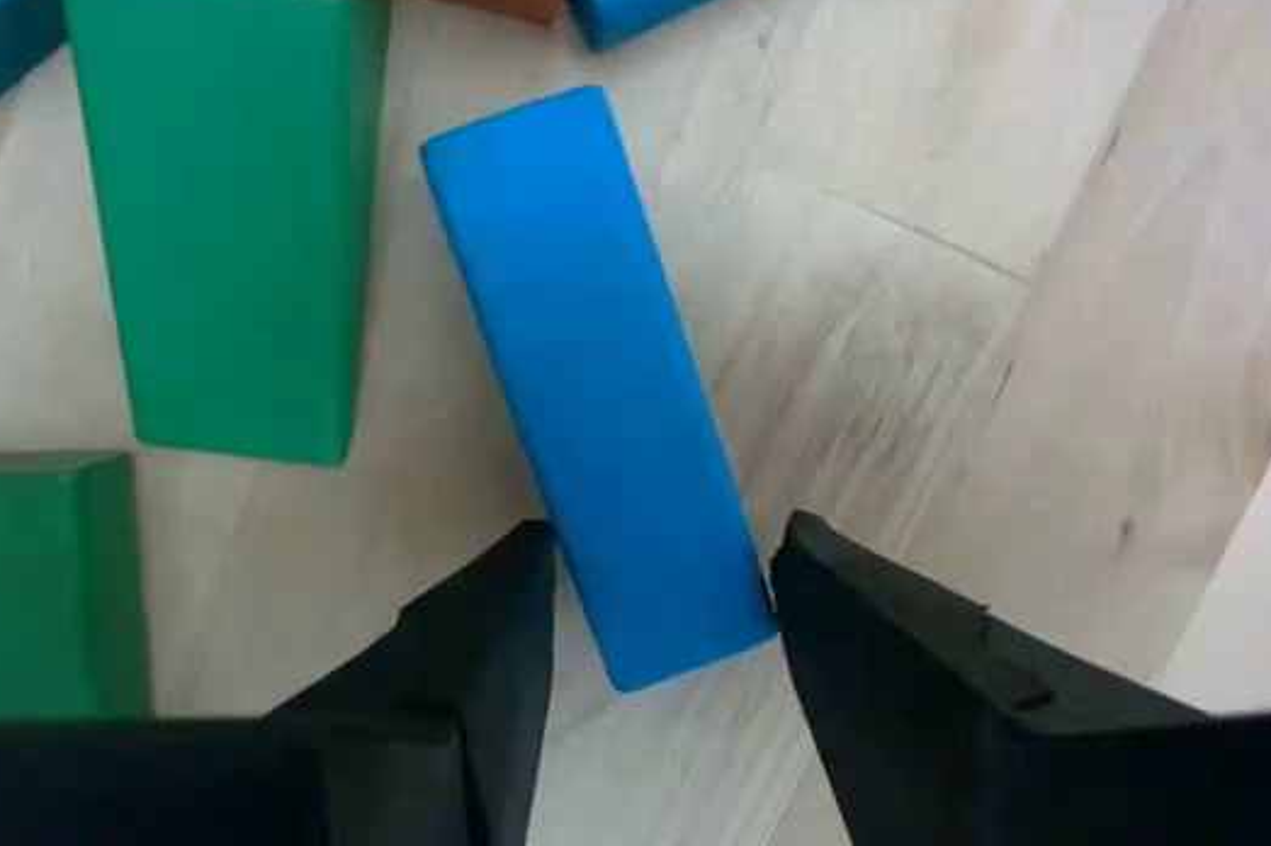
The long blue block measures 0.9 inches across.
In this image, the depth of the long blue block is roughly 3.8 inches.
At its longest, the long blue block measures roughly 2.9 inches.
